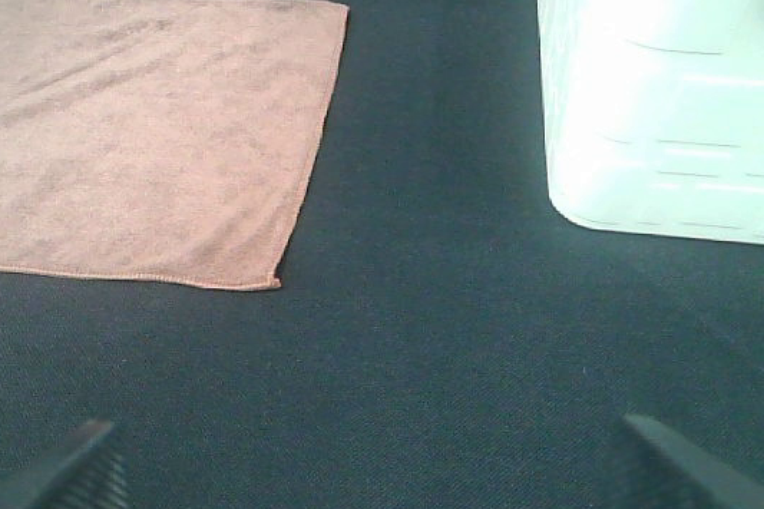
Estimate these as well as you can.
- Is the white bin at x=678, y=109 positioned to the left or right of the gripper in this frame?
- right
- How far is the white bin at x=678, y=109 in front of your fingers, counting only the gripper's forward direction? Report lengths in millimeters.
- 280 millimetres
